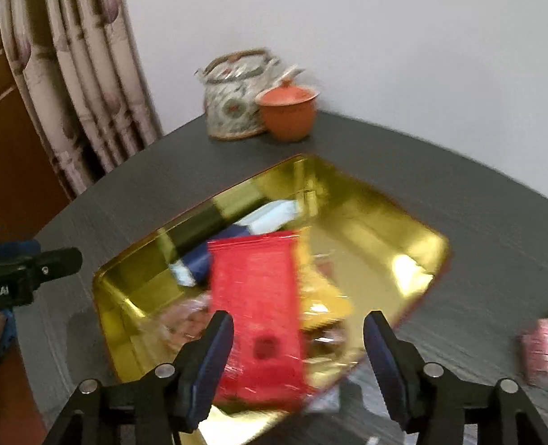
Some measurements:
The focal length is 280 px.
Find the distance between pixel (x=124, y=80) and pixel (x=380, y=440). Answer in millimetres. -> 1098
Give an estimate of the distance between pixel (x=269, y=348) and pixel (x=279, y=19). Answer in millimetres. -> 510
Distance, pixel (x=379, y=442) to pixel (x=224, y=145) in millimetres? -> 422
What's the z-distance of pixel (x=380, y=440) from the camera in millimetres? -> 125
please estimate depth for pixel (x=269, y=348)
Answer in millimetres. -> 135
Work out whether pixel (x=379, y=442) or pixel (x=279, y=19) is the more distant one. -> pixel (x=279, y=19)
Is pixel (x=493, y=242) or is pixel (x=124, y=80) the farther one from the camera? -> pixel (x=124, y=80)
